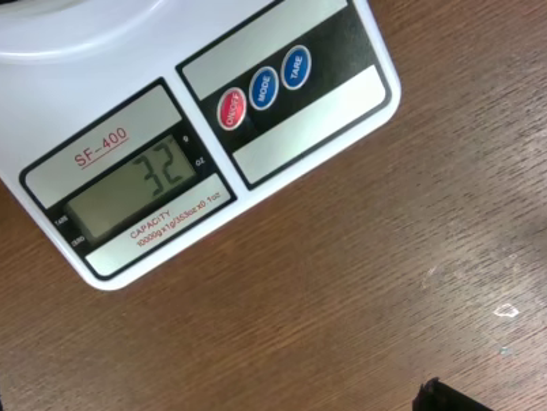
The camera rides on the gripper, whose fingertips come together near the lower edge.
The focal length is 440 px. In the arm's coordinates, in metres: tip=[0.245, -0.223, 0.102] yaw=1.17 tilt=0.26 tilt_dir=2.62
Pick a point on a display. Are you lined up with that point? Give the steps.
Display: at (157, 172)
Where the gripper would land: (205, 269)
Offset right in the image ≈ -0.020 m
Offset up in the image ≈ 0.046 m
Image right, in the arm's axes = (cos(yaw), sin(yaw)) = (cos(1.17), sin(1.17)) = (0.390, 0.921)
Image up, in the arm's axes = (-sin(yaw), cos(yaw)) = (-0.921, 0.390)
Move = offset right × image right + offset up × image up = -0.020 × (0.390, 0.921) + 0.046 × (-0.921, 0.390) = (-0.050, 0.000) m
New position = tip + move = (0.245, -0.223) + (-0.050, 0.000) = (0.195, -0.223) m
Distance to move = √((-0.050)² + 0.000²) = 0.050 m
Lined up (within 0.02 m)? 0.050 ≥ 0.02, so no
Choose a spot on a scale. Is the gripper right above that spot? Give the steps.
Scale: at (146, 109)
Where the gripper would land: (205, 269)
Offset right in the image ≈ -0.023 m
Offset up in the image ≈ 0.070 m
Image right, in the arm's axes = (cos(yaw), sin(yaw)) = (cos(1.17), sin(1.17)) = (0.390, 0.921)
Image up, in the arm's axes = (-sin(yaw), cos(yaw)) = (-0.921, 0.390)
Move = offset right × image right + offset up × image up = -0.023 × (0.390, 0.921) + 0.070 × (-0.921, 0.390) = (-0.073, 0.006) m
New position = tip + move = (0.245, -0.223) + (-0.073, 0.006) = (0.172, -0.217) m
Distance to move = √((-0.073)² + 0.006²) = 0.073 m
Lined up (within 0.02 m)? 0.073 ≥ 0.02, so no
